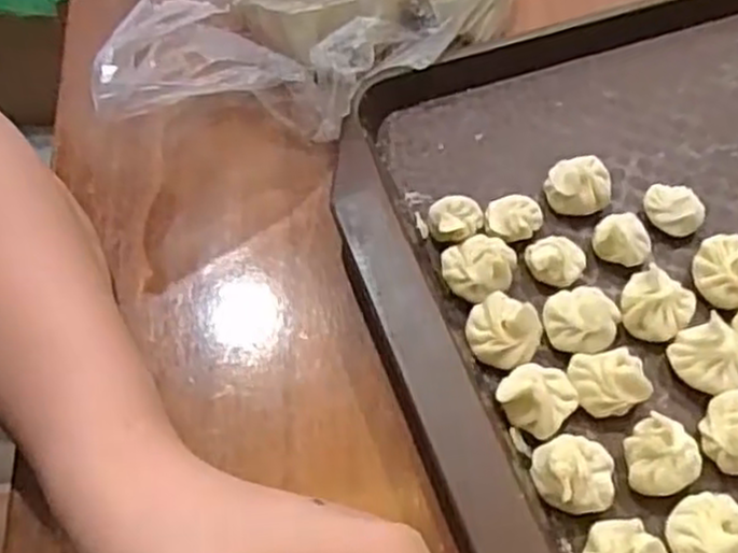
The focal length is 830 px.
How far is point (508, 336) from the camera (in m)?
0.326
